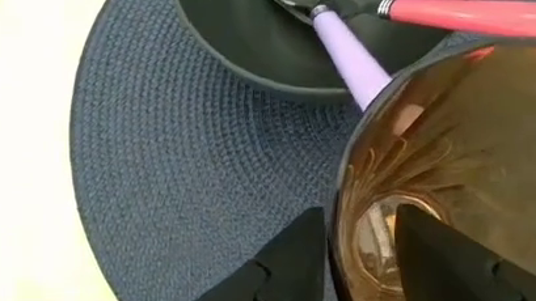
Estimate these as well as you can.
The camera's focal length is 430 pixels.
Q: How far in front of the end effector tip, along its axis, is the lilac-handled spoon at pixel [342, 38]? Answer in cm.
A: ~9.9 centimetres.
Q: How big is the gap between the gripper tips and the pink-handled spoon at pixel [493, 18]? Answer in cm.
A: ~10.1 centimetres.
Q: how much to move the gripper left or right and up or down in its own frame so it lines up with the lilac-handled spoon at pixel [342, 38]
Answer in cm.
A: 0.1 centimetres right / 3.5 centimetres up.
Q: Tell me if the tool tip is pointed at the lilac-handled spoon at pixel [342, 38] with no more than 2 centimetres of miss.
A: No.
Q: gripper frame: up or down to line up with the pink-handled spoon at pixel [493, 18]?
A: Up.
